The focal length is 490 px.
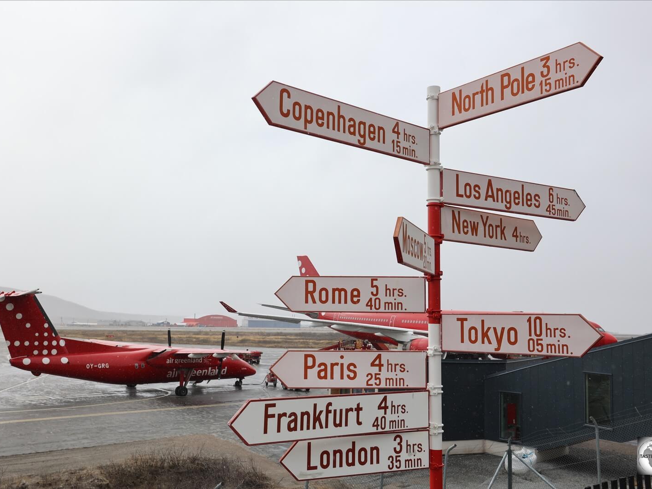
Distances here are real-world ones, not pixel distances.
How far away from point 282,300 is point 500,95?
2.42 metres

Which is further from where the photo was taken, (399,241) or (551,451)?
(551,451)

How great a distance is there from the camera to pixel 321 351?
12.3 feet

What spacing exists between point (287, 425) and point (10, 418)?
21959 millimetres

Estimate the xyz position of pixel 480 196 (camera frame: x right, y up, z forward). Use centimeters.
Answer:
(134, 41, 430)

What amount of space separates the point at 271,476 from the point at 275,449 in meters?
3.34

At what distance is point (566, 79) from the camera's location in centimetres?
379

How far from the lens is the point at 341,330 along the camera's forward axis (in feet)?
102

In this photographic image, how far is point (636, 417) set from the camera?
39.4ft

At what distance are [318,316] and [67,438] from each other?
15758 mm

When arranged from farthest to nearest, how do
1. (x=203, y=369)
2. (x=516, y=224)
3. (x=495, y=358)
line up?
(x=203, y=369) > (x=495, y=358) > (x=516, y=224)

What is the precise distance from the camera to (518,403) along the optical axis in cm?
1497

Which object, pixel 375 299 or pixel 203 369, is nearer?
pixel 375 299

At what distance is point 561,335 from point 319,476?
6.74 ft

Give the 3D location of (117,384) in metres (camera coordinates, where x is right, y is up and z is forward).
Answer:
(-11.25, -7.56, 26.44)

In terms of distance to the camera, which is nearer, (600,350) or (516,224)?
(516,224)

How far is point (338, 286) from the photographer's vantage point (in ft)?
12.7

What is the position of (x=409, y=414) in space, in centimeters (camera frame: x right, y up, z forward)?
(63, -128, 373)

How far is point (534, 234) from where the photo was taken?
470cm

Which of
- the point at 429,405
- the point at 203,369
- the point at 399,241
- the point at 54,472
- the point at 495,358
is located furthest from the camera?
the point at 203,369

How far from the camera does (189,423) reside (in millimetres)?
19373

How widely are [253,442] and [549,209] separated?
3274 millimetres

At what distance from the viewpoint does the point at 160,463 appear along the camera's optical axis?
1290 centimetres
